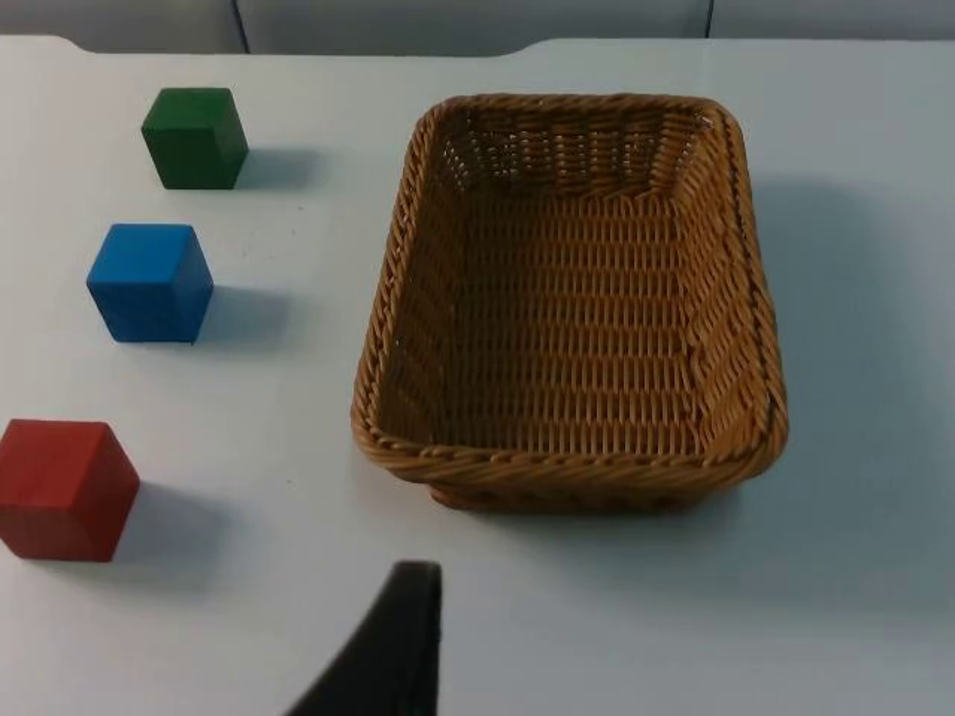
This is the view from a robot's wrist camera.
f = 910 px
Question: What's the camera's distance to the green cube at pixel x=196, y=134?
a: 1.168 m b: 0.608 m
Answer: b

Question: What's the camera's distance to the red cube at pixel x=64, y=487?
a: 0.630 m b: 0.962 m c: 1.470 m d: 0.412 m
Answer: d

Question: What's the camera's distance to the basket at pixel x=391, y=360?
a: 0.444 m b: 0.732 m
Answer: a

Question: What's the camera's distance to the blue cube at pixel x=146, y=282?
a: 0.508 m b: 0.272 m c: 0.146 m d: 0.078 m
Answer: a

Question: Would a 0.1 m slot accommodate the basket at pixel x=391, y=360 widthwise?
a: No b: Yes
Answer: a

